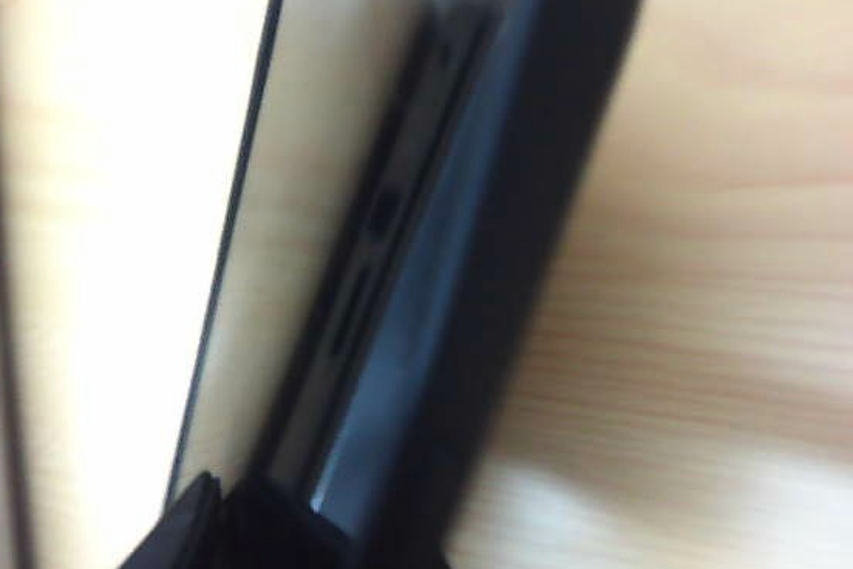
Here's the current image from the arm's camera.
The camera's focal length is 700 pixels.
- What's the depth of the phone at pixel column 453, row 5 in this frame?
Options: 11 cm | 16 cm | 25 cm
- 11 cm
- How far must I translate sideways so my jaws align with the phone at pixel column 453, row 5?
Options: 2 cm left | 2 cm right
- 2 cm right
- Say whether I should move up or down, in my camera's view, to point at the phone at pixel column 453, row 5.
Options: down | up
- up
